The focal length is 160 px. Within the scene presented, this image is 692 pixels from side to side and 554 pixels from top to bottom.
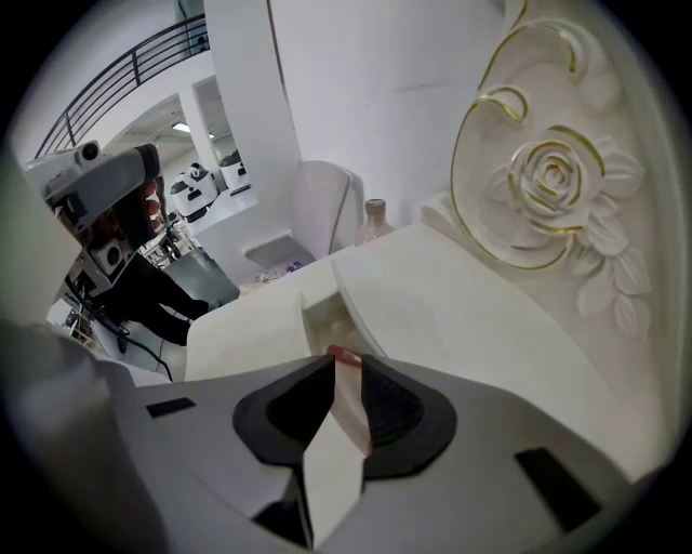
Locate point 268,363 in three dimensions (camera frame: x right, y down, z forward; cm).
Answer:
(-10.6, 11.6, 18.9)

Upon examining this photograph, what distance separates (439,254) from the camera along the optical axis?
0.15 metres

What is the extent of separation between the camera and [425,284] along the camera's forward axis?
13.2 cm

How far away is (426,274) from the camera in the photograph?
13.9 cm

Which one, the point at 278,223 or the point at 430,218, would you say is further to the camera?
the point at 278,223

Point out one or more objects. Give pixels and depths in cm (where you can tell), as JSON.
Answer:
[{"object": "open drawer", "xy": [322, 314], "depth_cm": 17.5}, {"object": "pink makeup stick", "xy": [343, 353]}]

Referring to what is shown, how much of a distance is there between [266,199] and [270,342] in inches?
28.08

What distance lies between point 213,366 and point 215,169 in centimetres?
254.8

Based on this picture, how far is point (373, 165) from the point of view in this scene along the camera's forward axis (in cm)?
27.4

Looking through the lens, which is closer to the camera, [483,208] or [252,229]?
[483,208]

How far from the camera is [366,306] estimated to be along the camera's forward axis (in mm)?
125

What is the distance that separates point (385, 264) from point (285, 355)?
0.17m

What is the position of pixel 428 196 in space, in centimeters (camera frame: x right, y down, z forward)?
(11.3, -11.2, 20.3)

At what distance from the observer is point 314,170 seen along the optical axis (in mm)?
521

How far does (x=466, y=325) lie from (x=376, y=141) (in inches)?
11.84

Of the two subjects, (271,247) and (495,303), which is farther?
(271,247)

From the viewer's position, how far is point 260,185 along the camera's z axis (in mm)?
634

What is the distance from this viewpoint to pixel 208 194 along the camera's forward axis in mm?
1596
